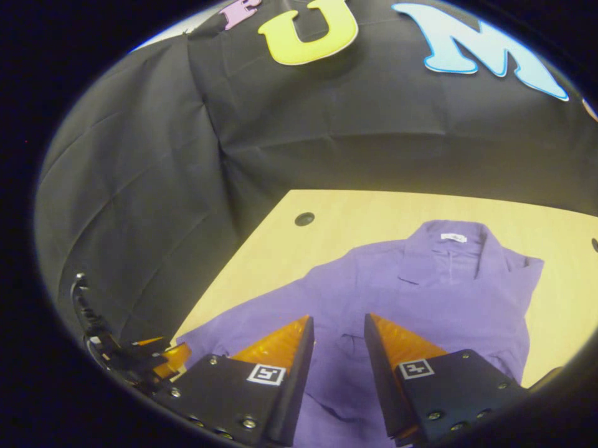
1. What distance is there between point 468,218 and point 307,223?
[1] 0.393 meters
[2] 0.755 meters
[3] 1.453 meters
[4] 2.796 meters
1
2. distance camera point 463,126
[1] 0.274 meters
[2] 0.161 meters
1
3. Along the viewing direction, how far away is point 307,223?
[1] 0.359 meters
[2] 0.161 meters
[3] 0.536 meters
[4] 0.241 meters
3
